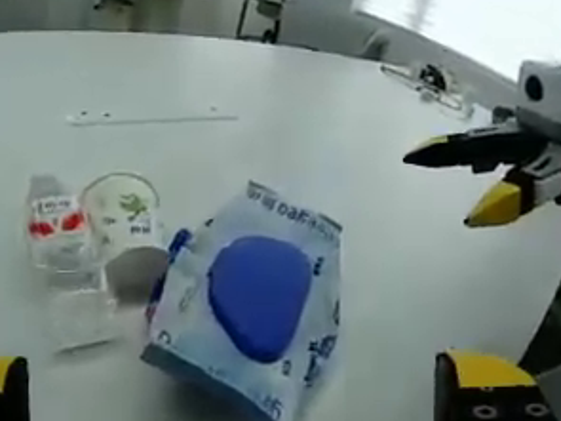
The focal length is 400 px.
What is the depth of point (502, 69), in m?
1.98
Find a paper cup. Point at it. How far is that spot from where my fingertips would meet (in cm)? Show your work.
Where the fingertips would meet: pixel (223, 339), depth ≈ 12.4 cm
Paper cup: pixel (120, 202), depth ≈ 31.8 cm
Ahead = object depth − fingertip depth = 31.8 − 12.4 = 19.4 cm
Right of the fingertips ≈ -8.8 cm
Down from the fingertips ≈ -3.6 cm
Total distance = √(ahead² + right² + down²) = √(19.4² + (-8.8)² + (-3.6)²) = 21.6 cm
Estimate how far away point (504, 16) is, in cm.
188.6
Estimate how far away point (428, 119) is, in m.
1.09
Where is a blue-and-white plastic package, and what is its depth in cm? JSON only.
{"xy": [244, 322], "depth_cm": 25.6}
